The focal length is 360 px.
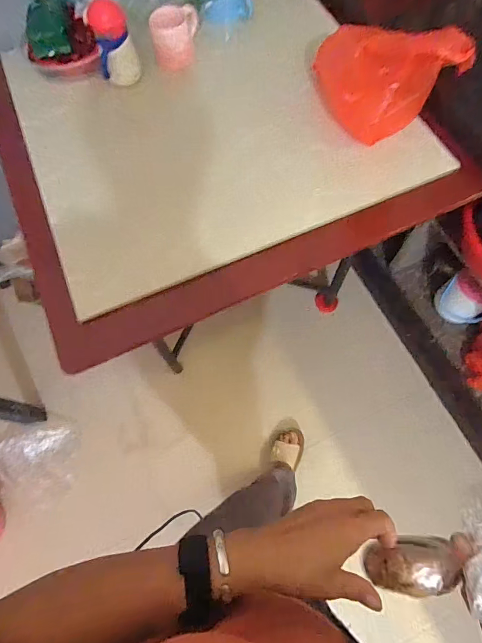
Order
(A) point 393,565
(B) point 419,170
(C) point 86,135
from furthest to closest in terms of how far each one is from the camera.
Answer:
1. (C) point 86,135
2. (B) point 419,170
3. (A) point 393,565

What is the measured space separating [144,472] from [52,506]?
304 millimetres

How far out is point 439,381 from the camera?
4.236ft

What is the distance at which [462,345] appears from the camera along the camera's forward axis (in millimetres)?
1245

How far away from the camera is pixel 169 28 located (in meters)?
0.831

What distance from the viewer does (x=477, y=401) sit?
119.0 cm

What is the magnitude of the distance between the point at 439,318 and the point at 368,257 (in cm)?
33.7

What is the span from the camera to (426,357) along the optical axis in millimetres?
1324

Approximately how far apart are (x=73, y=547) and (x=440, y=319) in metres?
1.465

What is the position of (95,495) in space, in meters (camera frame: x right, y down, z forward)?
(-0.505, 0.604, 1.253)

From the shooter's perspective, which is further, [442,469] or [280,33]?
[442,469]

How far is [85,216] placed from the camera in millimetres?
765

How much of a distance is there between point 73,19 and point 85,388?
109.2 centimetres

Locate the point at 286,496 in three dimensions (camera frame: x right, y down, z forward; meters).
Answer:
(0.136, 0.520, 1.068)

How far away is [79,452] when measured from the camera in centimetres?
127.3

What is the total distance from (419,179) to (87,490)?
1345mm

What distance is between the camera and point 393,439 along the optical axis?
1.352m

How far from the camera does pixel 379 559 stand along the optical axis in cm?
38.8

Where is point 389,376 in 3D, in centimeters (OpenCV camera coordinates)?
(56.6, 21.2, 138.3)

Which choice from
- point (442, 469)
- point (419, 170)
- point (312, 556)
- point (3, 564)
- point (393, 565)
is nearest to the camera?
point (312, 556)

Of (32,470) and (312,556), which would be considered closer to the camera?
(312,556)

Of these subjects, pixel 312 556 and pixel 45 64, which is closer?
pixel 312 556

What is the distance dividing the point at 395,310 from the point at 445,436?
475mm
